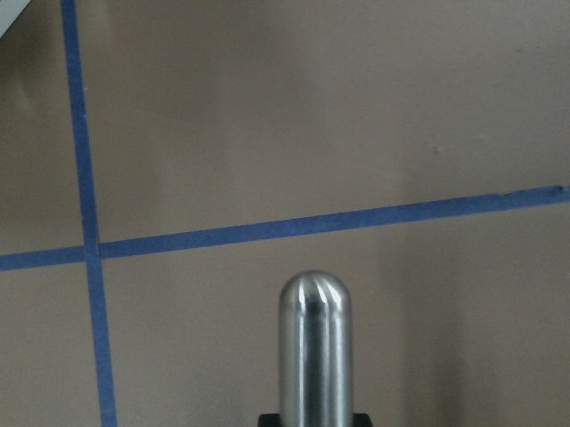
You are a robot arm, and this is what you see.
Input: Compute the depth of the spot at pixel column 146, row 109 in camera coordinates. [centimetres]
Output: 25.0 cm.
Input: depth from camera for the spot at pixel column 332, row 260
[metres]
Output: 0.232 m.
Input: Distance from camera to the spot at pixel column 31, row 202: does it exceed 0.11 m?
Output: Yes.
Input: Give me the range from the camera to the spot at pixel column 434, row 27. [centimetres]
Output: 23.3 cm.
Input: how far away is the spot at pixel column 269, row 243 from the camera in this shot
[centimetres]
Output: 23.6 cm.
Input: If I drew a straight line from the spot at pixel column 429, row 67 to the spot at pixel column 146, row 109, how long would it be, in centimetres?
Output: 16.7 cm.
